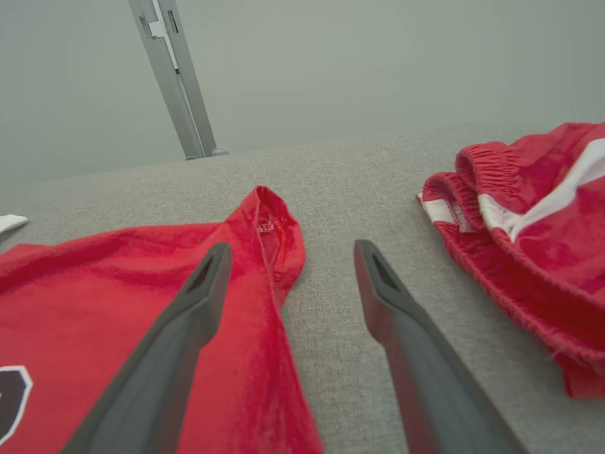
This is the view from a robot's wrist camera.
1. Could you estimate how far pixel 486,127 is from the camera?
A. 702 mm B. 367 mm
B. 367 mm
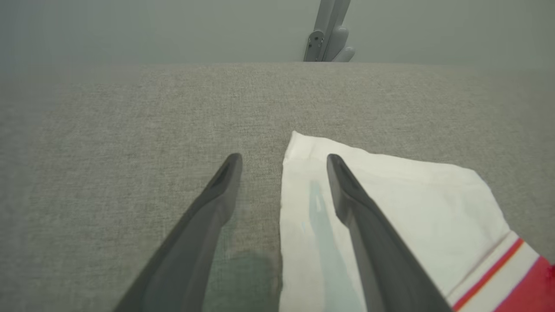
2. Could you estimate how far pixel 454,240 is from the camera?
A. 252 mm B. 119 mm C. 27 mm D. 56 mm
B. 119 mm
